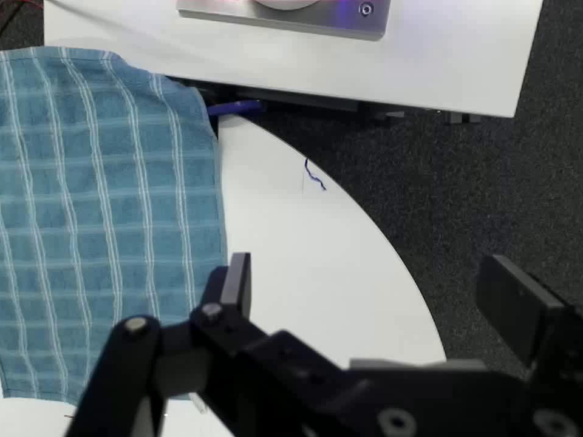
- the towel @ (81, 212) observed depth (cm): 60
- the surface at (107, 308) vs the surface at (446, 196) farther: surface at (446, 196)
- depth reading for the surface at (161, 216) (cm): 60
